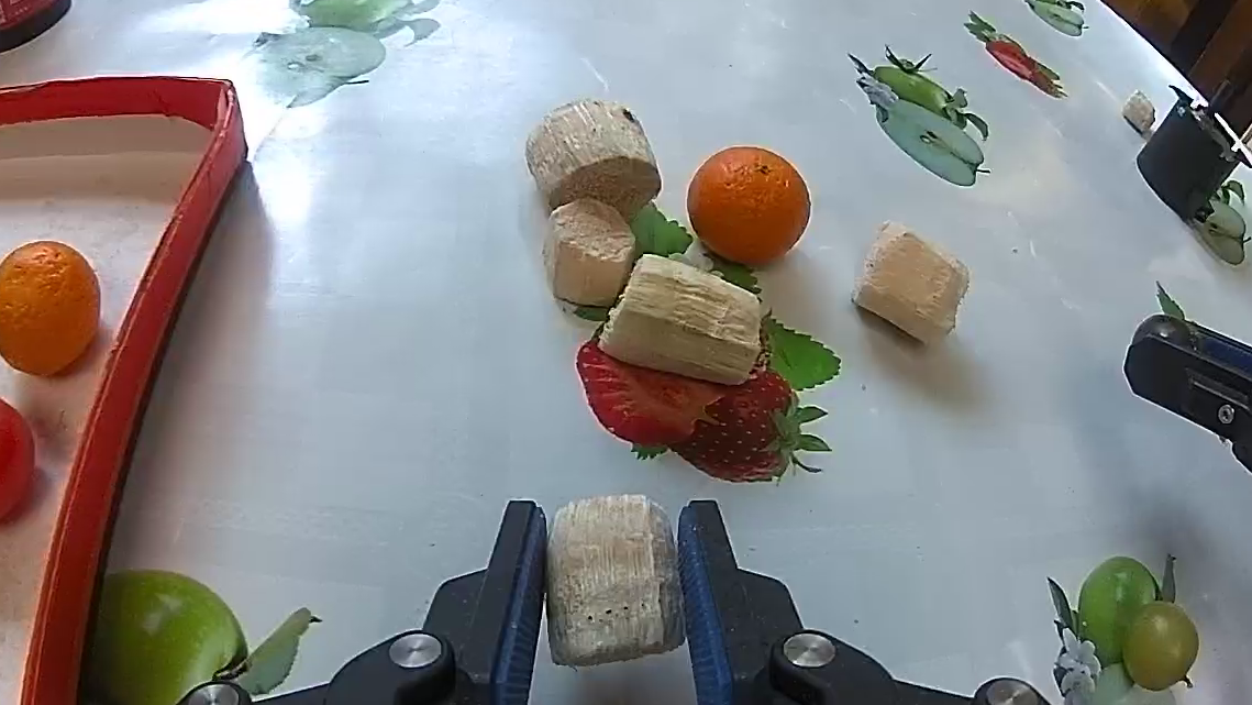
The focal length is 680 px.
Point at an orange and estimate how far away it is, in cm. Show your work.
Position in the image: (746, 204)
Edges: (692, 178), (802, 233)
Size in pixels = √((802 - 692)² + (233 - 178)²) = 123 px
True size ≈ 3.6 cm
Depth = focal length × true size / size in pixels = 680 × 3.6 / 123 = 19.9 cm
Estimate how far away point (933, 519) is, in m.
0.17
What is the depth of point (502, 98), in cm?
23.0
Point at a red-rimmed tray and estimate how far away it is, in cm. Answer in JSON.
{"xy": [128, 329], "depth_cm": 12.2}
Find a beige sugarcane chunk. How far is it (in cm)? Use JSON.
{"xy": [610, 580], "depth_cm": 10.6}
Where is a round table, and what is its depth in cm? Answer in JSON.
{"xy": [446, 329], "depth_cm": 17.3}
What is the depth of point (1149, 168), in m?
0.32
